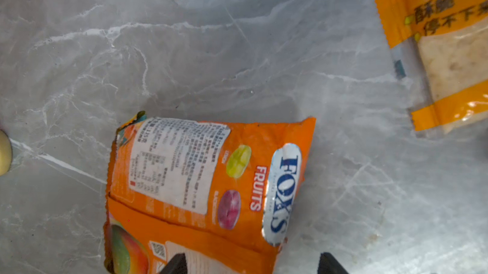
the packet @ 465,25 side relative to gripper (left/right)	Right.
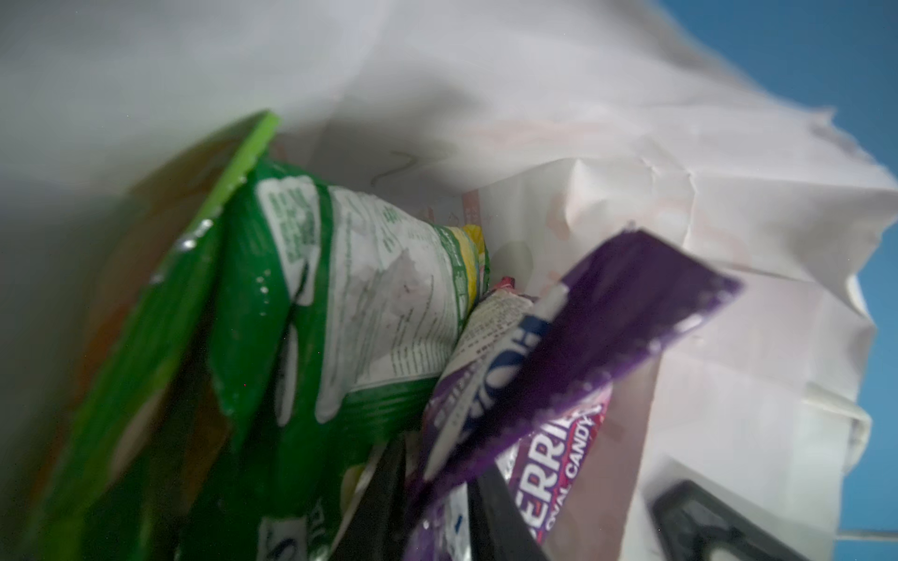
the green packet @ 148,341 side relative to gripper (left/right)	Left.
